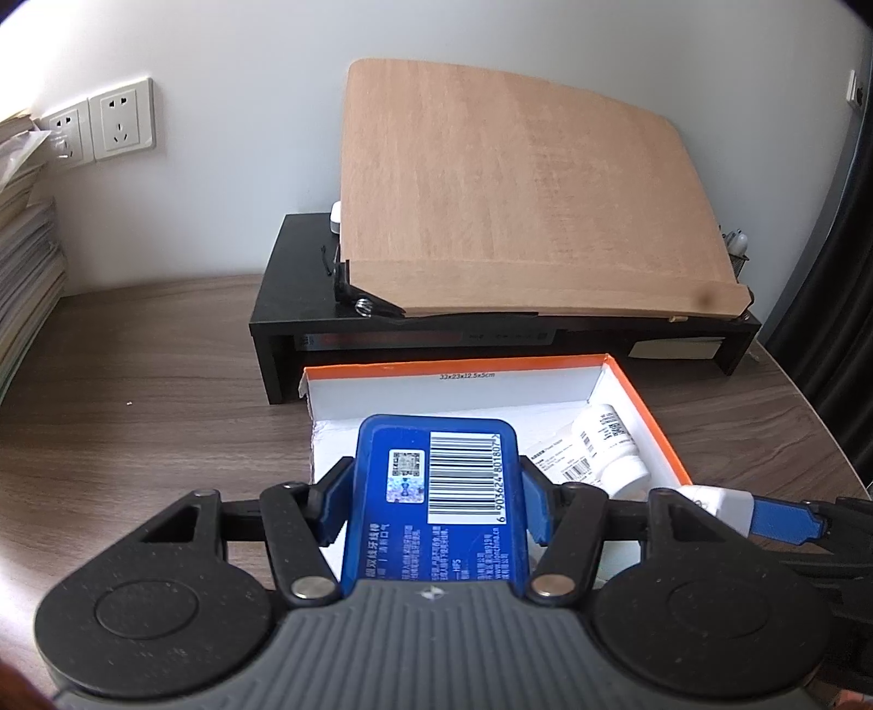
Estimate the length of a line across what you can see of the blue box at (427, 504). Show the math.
Actual span ≈ 5.3 cm
Edge pixels: (352, 504), (523, 504)
Span in pixels = 523 - 352 = 171 px
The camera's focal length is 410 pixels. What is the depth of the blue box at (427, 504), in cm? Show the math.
Depth = focal length * actual span / span in pixels = 410 * 5.3 / 171 = 12.7 cm
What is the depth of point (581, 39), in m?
0.307
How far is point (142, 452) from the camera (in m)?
0.237
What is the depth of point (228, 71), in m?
0.278
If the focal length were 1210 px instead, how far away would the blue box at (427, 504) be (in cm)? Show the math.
Depth = focal length * actual span / span in pixels = 1210 * 5.3 / 171 = 37.5 cm
